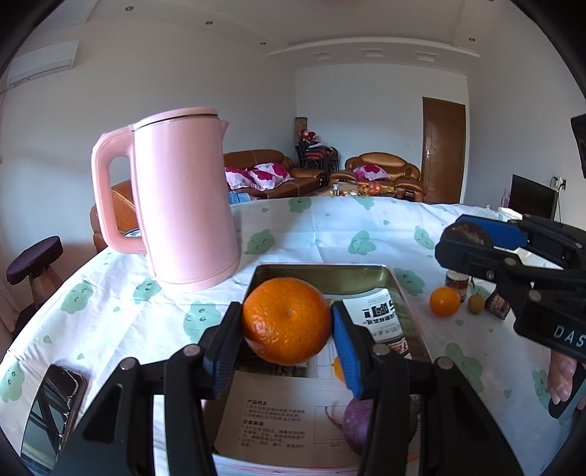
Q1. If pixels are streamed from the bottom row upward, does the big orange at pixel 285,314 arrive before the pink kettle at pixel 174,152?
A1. Yes

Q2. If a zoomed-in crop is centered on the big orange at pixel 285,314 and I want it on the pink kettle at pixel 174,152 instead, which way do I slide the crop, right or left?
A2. Left

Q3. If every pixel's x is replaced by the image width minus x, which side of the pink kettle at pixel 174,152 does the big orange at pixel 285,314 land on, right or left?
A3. Left

